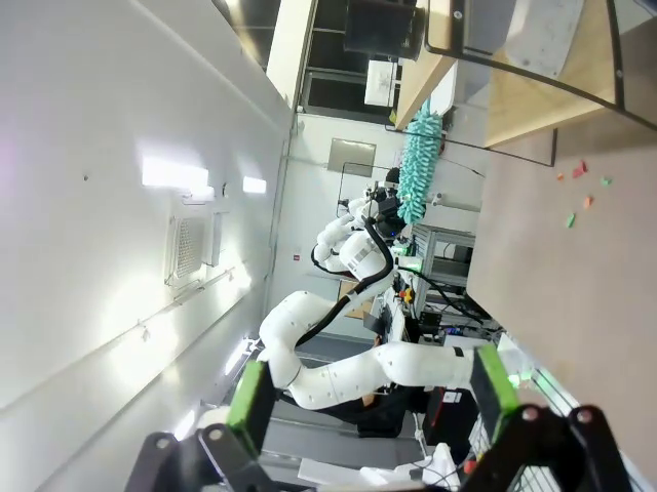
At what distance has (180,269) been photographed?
3.111m

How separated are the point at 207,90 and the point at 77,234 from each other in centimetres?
194.3

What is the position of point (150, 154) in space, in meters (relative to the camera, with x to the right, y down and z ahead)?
(-1.242, -0.745, 2.476)

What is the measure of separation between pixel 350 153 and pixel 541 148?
4.497 meters

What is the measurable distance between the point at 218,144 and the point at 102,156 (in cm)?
168.9

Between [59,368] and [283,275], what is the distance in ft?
12.382

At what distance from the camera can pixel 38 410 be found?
1.516 m

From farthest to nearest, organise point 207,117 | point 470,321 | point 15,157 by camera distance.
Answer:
point 207,117
point 470,321
point 15,157

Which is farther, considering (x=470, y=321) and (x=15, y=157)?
(x=470, y=321)

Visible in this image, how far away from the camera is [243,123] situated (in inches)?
160.28

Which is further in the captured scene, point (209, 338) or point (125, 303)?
point (209, 338)

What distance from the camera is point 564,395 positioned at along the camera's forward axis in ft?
1.968

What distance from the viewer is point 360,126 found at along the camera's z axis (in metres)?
4.932

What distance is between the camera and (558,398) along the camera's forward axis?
625mm

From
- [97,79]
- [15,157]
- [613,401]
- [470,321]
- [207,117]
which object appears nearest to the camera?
[613,401]

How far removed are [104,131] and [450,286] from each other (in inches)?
93.28

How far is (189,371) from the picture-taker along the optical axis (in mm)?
3397

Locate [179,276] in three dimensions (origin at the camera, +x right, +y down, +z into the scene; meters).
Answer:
(-1.229, 0.177, 3.099)

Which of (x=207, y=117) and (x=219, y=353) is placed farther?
(x=219, y=353)

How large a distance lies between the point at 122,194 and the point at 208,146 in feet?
4.300

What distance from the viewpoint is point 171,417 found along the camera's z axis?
3.059 meters

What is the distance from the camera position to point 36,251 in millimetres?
1533

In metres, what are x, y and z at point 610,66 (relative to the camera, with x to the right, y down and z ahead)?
(0.283, -0.185, 0.247)
